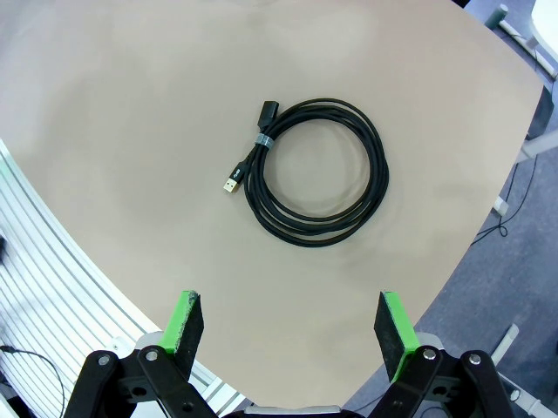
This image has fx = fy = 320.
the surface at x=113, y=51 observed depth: 36.5 centimetres
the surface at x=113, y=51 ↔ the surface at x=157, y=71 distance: 9.5 centimetres
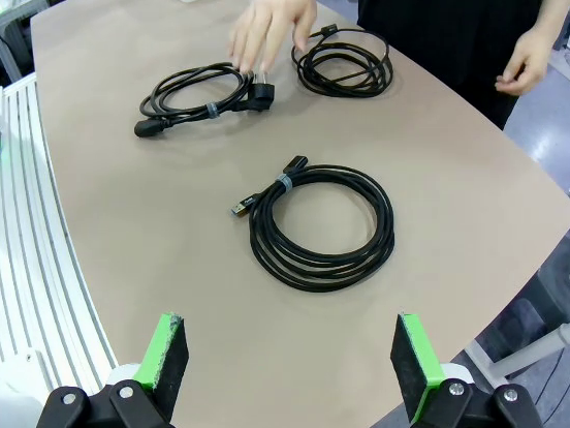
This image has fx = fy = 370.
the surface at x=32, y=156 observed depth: 66.5 centimetres
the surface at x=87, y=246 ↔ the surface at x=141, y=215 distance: 7.3 centimetres
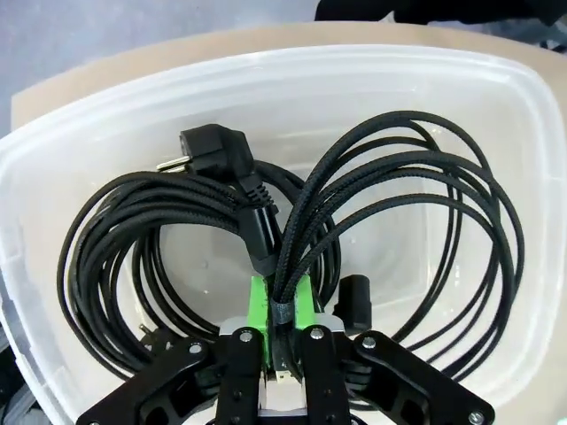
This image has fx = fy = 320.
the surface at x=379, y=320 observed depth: 25.5 centimetres
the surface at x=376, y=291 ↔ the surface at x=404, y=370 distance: 16.8 centimetres
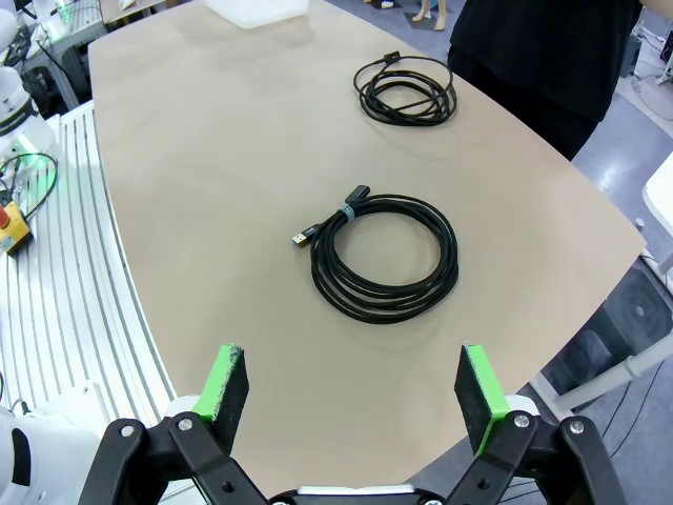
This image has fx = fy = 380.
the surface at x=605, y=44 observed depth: 44.1 centimetres
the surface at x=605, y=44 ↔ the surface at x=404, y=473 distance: 68.3 centimetres
